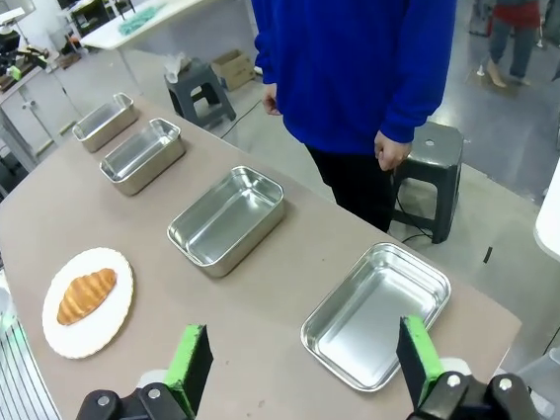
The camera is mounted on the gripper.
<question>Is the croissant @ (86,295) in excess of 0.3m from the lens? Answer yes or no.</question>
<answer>Yes</answer>
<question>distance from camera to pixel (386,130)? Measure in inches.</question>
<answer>27.9in from the camera.</answer>
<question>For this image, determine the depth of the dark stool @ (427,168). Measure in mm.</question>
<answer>1167mm.</answer>
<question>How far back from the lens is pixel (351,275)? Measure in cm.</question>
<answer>47.1cm from the camera.</answer>
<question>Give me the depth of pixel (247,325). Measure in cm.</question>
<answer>About 50.7cm from the camera.</answer>
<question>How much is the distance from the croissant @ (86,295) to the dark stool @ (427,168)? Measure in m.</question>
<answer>My estimate is 1.083m.</answer>
